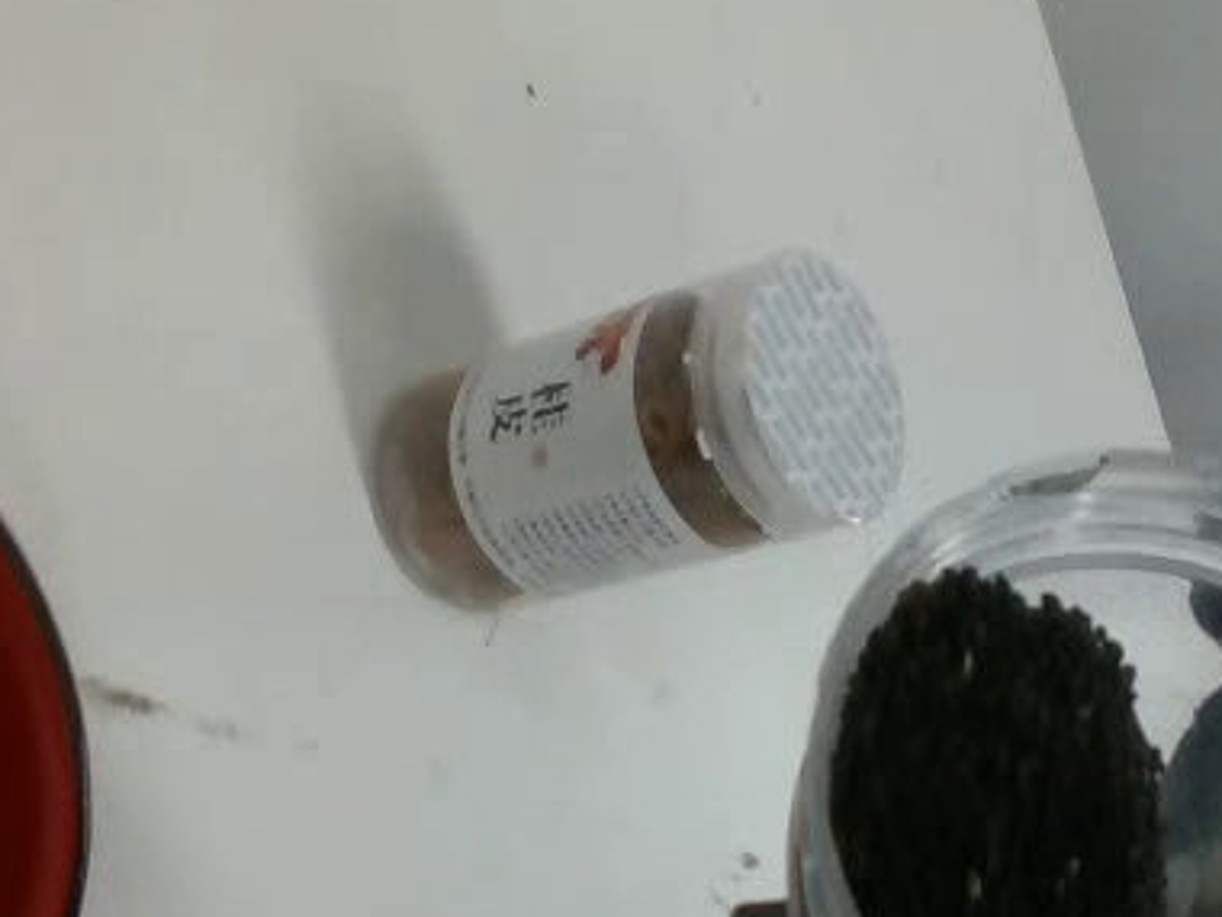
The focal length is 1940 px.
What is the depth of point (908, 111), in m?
0.732
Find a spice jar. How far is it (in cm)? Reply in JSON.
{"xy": [693, 426], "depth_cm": 42.6}
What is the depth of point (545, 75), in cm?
56.0
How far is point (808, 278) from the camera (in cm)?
43.8
